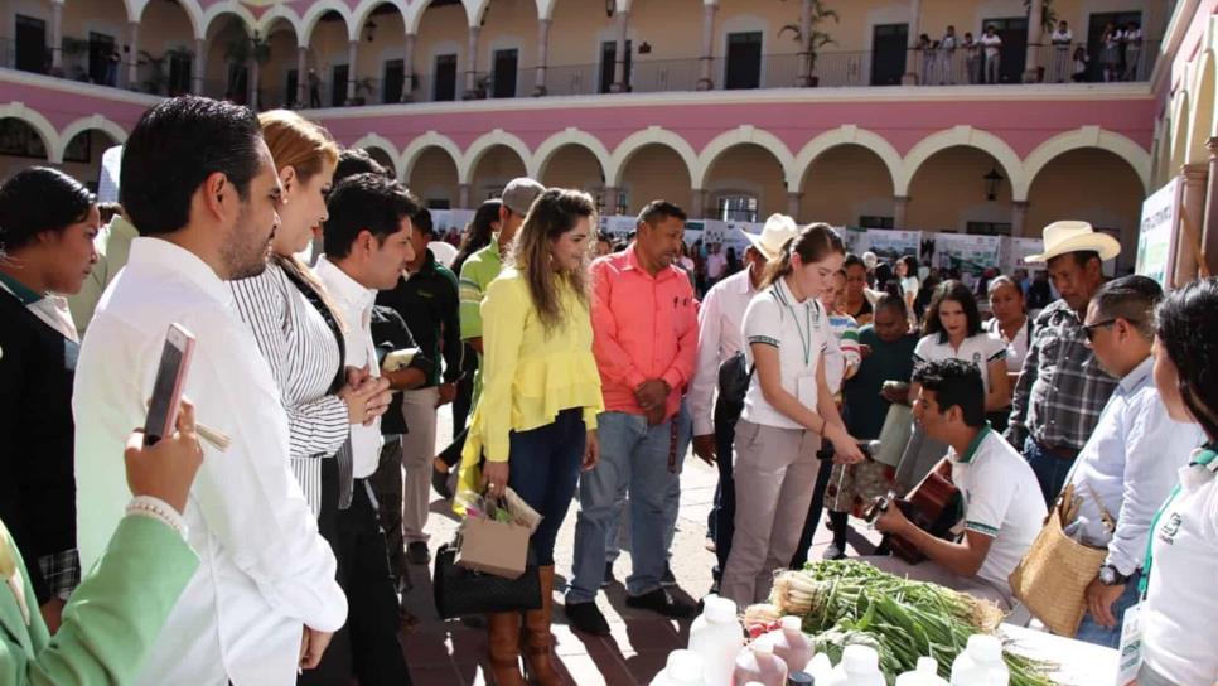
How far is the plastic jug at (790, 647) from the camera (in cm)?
194.1
